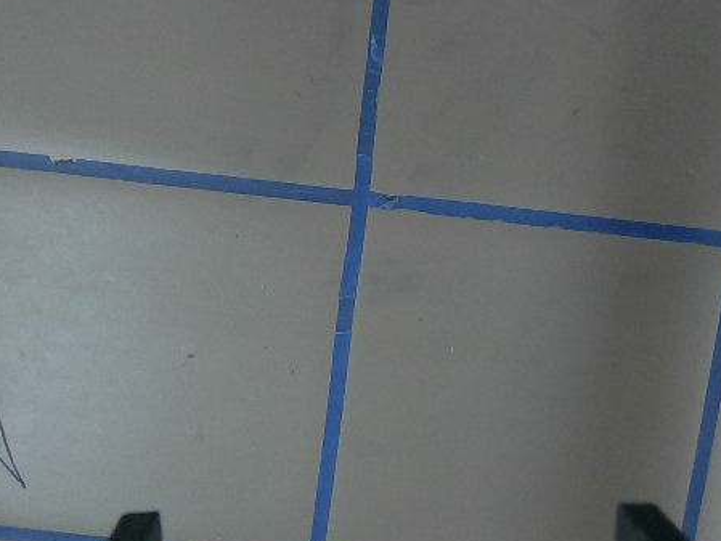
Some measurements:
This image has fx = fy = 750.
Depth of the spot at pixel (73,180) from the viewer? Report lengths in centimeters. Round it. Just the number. 45
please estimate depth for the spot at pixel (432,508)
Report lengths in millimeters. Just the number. 489
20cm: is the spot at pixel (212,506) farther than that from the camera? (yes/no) yes
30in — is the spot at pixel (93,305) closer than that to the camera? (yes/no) yes
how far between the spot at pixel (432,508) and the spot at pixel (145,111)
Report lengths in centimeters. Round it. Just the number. 31
